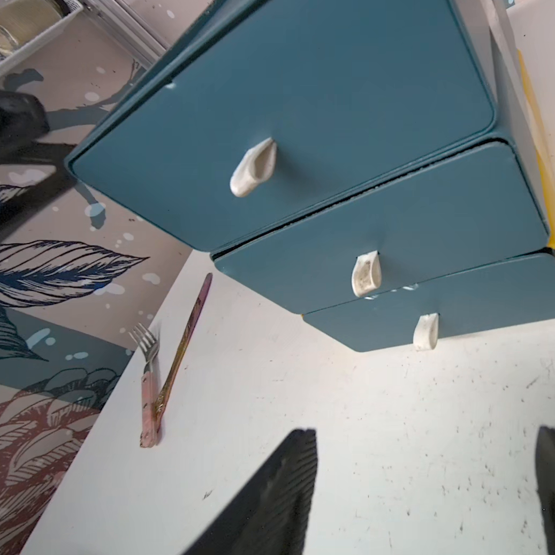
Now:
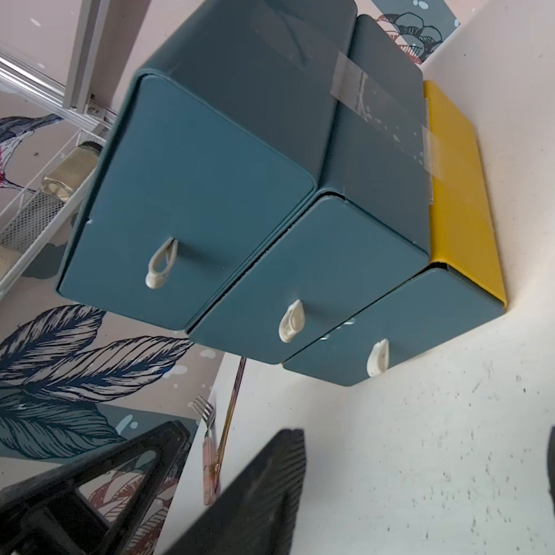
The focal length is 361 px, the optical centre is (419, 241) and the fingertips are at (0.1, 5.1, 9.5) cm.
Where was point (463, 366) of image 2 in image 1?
[514, 359]
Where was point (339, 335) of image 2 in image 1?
[388, 298]
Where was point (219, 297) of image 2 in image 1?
[280, 226]
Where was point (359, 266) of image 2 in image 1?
[472, 232]
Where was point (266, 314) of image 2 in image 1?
[330, 259]
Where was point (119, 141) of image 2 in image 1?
out of view
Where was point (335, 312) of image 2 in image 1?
[410, 274]
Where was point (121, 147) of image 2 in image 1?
out of view
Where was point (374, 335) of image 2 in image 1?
[429, 307]
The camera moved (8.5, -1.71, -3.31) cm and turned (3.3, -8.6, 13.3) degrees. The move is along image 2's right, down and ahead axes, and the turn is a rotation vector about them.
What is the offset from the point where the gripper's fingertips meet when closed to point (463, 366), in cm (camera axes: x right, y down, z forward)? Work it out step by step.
Match in image 1: (514, 359)
Lens distortion: small
With the camera's turn undone = (514, 359) rotated by (-3.3, 8.6, -13.3) degrees = (607, 356)
Parallax in x = 607 - 463 = 144 px
Pixels from centre = 607 - 419 = 188 px
Depth = (focal length × move right - pixels from centre × move ahead) / parallax = (361 × 8.5 - 188 × (-3.31)) / 144 = (3068.5 - (-622.28)) / 144 = 3690.78 / 144 = 25.6 cm
Right of the camera ≈ 3.1 cm
Down from the camera ≈ 8.3 cm
From the fingertips = (right, down, depth) - fingertips = (3.1, 8.3, 25.6) - (0.1, 5.1, 9.5) = (3.0, 3.2, 16.1) cm
Would closing now pinch that exact spot? no
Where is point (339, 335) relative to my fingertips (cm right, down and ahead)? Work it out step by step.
Match in image 1: (388, 298)
Lens distortion: small
With the camera's turn undone = (388, 298) rotated by (-3.3, 8.6, -13.3) degrees = (458, 319)
Parallax in x = 458 - 339 = 119 px
Pixels from centre = 458 - 419 = 39 px
Depth = (focal length × move right - pixels from centre × move ahead) / parallax = (361 × 8.5 - 39 × (-3.31)) / 119 = (3068.5 - (-129.09)) / 119 = 3197.59 / 119 = 26.9 cm
Right of the camera ≈ -6.0 cm
Down from the camera ≈ 6.6 cm
From the fingertips = (right, down, depth) - fingertips = (-6.0, 6.6, 26.9) - (0.1, 5.1, 9.5) = (-6.1, 1.5, 17.4) cm
Would closing now pinch that exact spot? no
